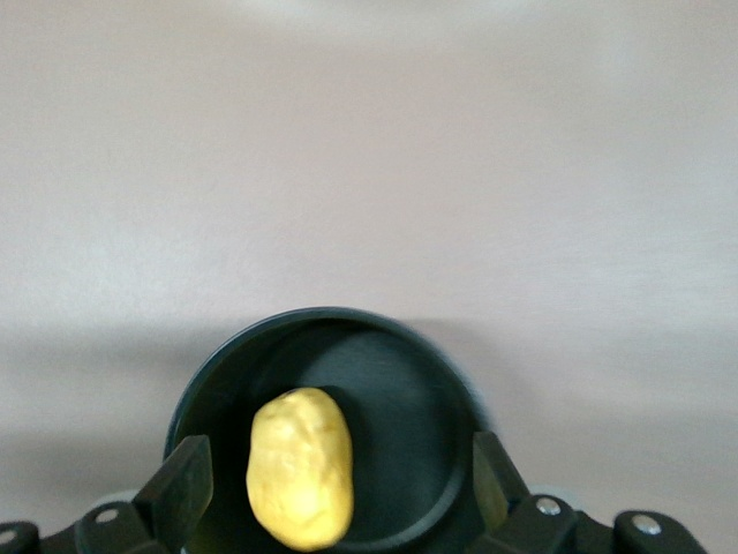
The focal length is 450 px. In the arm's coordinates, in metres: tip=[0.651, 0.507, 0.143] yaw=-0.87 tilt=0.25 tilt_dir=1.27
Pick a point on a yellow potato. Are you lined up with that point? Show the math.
Yellow potato: pixel (300, 466)
Going straight down, the gripper lands at: (379, 389)
Gap right in the image ≈ -0.037 m
Gap up in the image ≈ -0.033 m
Image right, in the arm's axes = (cos(yaw), sin(yaw)) = (cos(-0.87), sin(-0.87)) = (0.645, -0.764)
Image up, in the arm's axes = (-sin(yaw), cos(yaw)) = (0.764, 0.645)
Move = gap right × image right + gap up × image up = -0.037 × (0.645, -0.764) + (-0.033) × (0.764, 0.645) = (-0.049, 0.007) m
Goal = tip + move = (0.651, 0.507) + (-0.049, 0.007) = (0.602, 0.514) m
Length of the move = √((-0.049)² + 0.007²) = 0.049 m
Lined up (within 0.02 m)? 0.049 ≥ 0.02, so no
